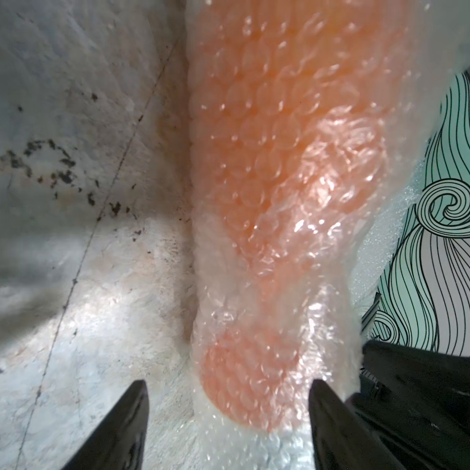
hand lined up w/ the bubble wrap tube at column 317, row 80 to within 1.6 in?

no

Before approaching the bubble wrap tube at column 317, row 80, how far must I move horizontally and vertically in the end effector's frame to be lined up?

right 2.9 cm; up 9.2 cm

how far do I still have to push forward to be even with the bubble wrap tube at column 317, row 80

3.4 cm

